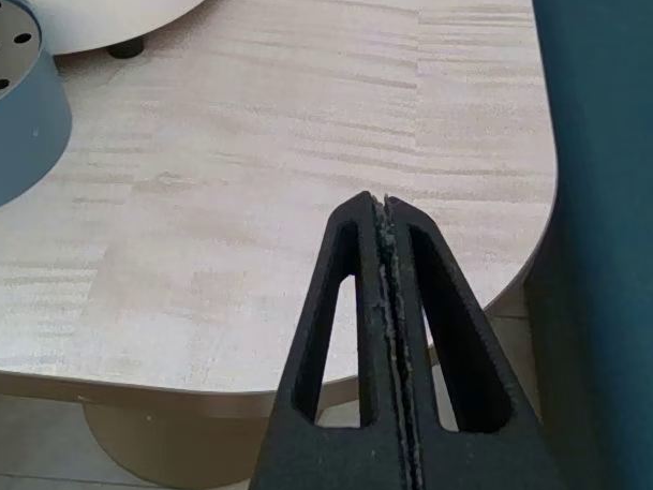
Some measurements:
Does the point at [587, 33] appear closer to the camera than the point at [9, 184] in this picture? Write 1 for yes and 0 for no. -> 0
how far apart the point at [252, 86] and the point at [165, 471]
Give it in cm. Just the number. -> 78.4
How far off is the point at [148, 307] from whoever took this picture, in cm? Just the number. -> 27.8
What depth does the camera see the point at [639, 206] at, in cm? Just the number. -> 73.6
